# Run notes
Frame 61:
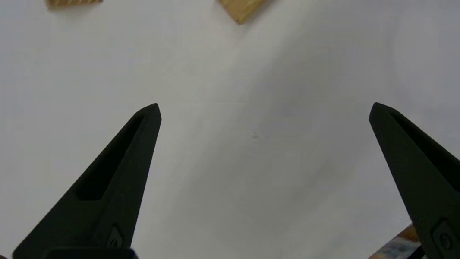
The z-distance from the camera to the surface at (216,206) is 274 mm.
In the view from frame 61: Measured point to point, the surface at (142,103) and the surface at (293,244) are 197 mm apart.
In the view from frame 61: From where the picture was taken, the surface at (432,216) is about 80 mm away.
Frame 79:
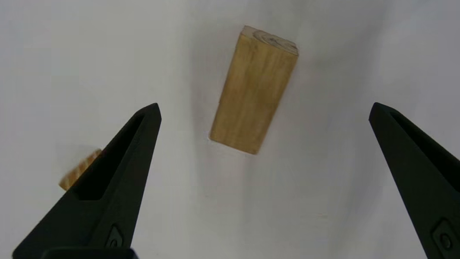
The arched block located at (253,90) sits 139 mm from the camera.
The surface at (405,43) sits 143 mm from the camera.
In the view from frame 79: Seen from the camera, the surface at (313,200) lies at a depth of 206 mm.
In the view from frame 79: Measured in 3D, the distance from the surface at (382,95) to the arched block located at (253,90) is 82 mm.
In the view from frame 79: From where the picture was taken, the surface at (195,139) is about 195 mm away.
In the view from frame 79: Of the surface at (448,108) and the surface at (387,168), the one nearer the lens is the surface at (448,108).
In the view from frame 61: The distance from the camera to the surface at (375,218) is 244 mm.
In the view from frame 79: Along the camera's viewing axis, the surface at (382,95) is 159 mm out.
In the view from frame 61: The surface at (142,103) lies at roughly 243 mm from the camera.
